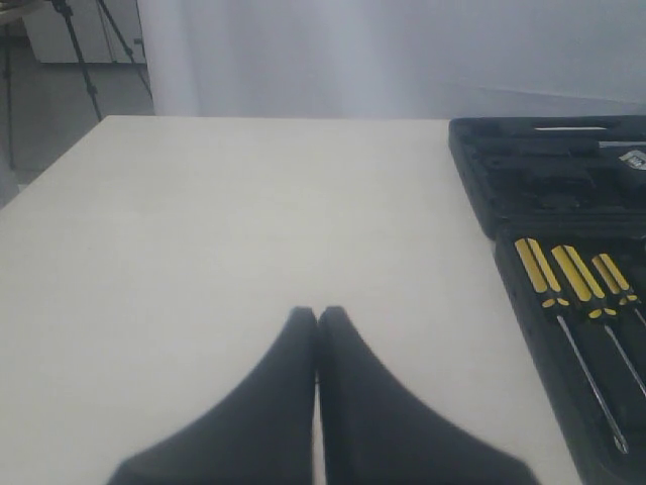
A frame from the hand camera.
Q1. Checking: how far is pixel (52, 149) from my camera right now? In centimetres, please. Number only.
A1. 239.0

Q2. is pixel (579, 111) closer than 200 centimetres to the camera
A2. Yes

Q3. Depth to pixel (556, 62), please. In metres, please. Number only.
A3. 0.703

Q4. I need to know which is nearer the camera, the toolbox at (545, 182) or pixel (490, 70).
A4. toolbox at (545, 182)

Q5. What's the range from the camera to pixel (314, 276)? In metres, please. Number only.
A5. 0.406

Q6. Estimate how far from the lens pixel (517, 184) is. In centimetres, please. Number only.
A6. 47.7

